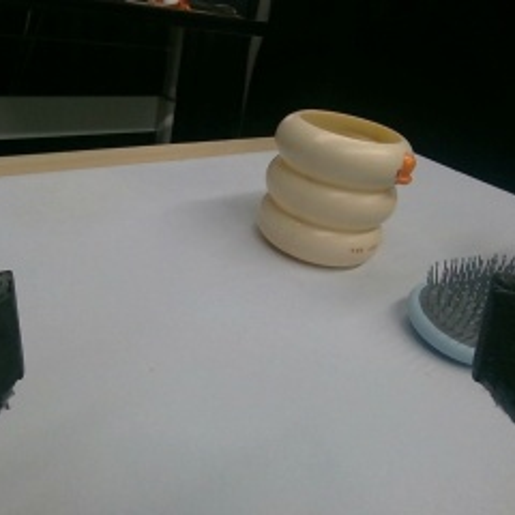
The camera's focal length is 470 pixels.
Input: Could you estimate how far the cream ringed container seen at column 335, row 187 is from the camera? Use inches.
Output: 12.9 in.
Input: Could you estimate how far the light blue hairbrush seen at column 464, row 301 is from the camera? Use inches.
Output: 12.2 in.
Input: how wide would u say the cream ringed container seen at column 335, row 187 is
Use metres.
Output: 0.097 m.
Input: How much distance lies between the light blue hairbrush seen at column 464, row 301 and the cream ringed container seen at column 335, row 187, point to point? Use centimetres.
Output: 11.5 cm.
